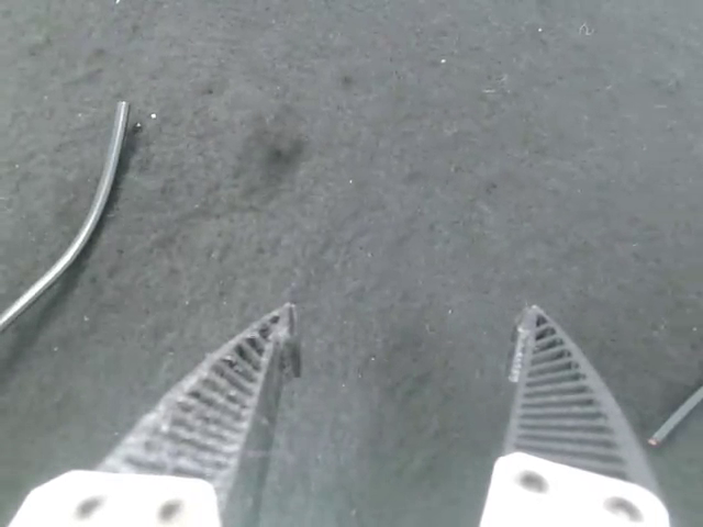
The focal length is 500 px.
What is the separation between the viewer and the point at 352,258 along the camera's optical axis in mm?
180

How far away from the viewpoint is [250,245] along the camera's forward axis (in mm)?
182

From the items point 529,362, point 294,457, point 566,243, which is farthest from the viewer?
point 566,243

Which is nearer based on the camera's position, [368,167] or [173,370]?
[173,370]

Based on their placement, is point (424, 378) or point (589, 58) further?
point (589, 58)

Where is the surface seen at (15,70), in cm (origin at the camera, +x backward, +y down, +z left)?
(-20.5, -7.7, 13.6)

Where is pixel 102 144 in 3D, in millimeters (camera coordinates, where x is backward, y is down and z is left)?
(-195, -44, 94)

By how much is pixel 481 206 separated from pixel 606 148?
56 millimetres

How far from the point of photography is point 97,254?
7.10 inches

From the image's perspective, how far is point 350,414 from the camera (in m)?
0.163

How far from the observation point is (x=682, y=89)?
204 millimetres

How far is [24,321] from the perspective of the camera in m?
0.173

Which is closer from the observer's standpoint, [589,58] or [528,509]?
[528,509]

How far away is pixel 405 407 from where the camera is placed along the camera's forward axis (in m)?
0.164

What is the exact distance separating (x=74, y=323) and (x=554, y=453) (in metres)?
0.156

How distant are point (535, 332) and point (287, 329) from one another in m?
0.059

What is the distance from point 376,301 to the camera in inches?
6.89

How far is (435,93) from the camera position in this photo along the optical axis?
203 mm

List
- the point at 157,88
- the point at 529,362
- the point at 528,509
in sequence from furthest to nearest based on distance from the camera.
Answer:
the point at 157,88 → the point at 529,362 → the point at 528,509

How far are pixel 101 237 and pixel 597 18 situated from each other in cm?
22.2

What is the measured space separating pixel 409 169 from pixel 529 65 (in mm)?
71

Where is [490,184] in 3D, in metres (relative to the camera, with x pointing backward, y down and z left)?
(-0.190, -0.027, -0.055)

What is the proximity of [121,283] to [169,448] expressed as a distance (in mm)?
106
